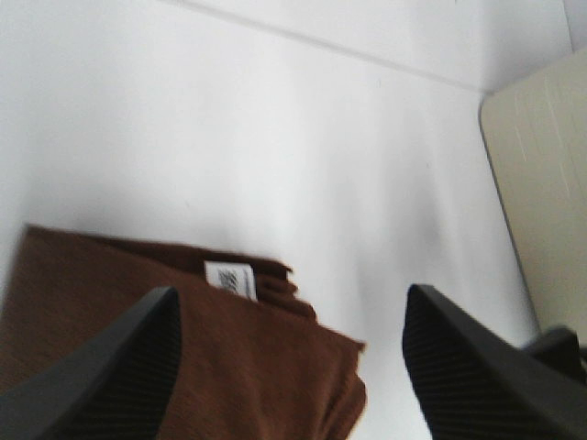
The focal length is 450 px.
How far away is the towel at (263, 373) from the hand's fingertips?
119 mm in a straight line.
